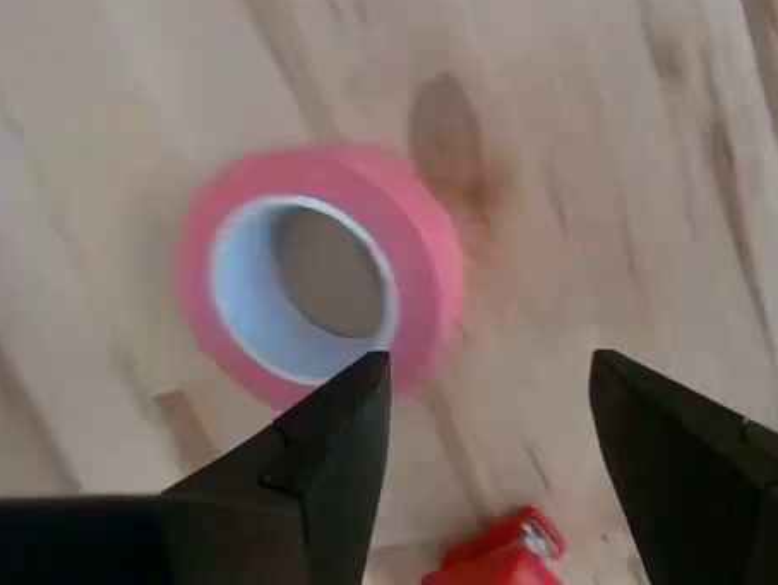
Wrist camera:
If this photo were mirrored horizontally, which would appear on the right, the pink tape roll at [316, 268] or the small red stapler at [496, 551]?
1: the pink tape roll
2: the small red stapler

1

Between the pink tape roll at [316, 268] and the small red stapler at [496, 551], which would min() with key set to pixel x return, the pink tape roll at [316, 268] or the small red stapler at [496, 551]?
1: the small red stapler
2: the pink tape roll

2

